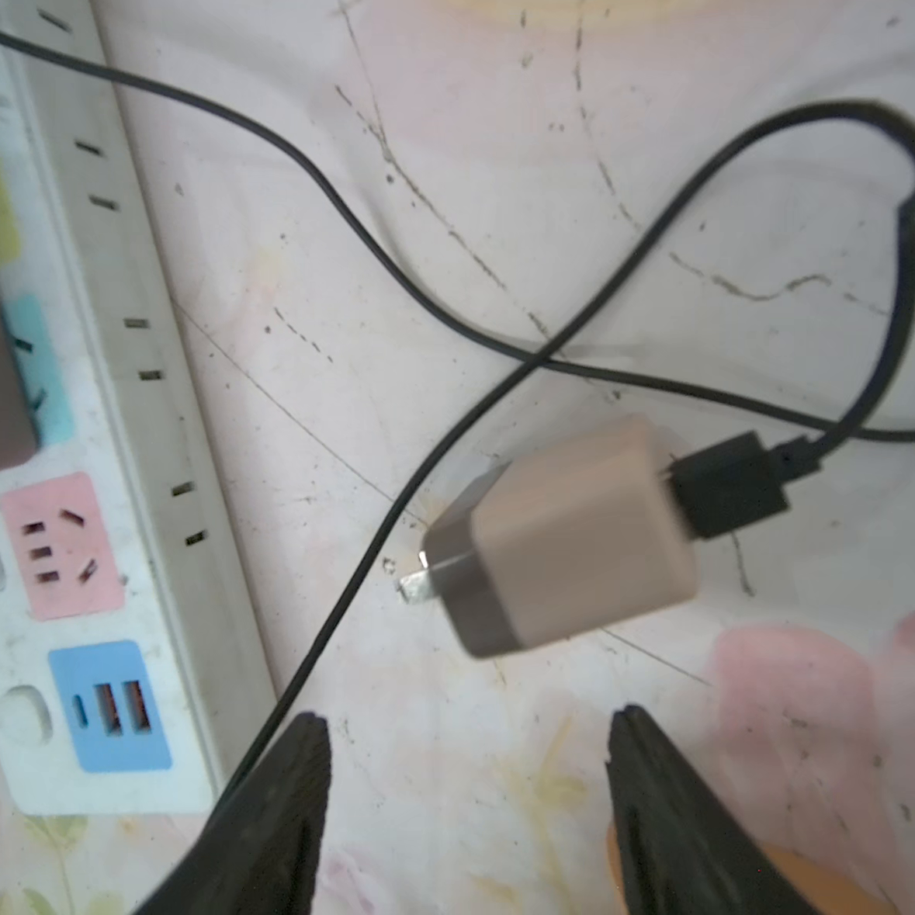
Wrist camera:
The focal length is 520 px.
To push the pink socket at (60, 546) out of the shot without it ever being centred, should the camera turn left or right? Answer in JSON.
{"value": "right"}

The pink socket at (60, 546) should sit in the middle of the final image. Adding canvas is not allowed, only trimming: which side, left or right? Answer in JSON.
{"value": "right"}

